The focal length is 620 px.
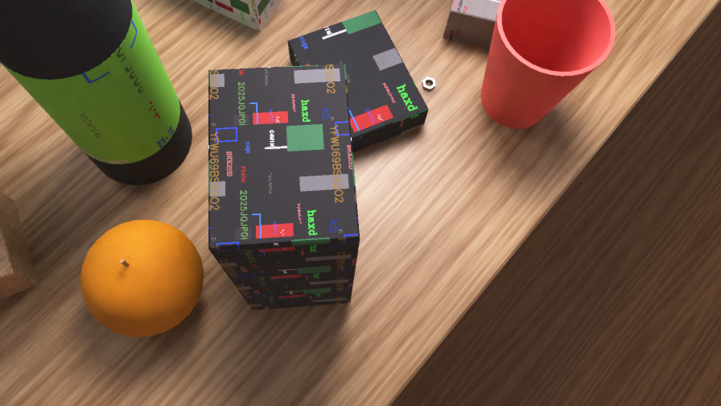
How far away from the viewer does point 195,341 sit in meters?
0.42

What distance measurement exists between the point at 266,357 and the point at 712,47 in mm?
1408

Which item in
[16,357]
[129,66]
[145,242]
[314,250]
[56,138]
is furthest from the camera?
[56,138]

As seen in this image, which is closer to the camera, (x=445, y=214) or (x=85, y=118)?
(x=85, y=118)

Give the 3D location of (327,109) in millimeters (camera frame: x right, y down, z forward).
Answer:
(-16, -45, 301)

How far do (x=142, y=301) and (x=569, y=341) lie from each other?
39.20 inches

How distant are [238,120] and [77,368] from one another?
0.23m

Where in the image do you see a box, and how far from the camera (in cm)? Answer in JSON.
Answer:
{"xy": [282, 184], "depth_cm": 28.7}

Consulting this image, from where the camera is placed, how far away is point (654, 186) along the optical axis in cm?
129.9

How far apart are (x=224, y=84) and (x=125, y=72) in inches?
2.92

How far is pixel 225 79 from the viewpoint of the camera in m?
0.30

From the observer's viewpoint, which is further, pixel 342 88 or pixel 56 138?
pixel 56 138

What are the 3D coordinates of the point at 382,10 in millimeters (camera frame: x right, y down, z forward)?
(19, -161, 517)

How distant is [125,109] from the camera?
0.36 m

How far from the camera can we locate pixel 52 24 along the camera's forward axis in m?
0.28

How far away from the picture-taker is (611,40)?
40.0 cm

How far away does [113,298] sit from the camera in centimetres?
36.4

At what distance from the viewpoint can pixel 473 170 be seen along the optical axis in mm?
472

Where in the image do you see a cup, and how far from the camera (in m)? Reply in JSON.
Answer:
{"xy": [545, 47], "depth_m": 0.468}
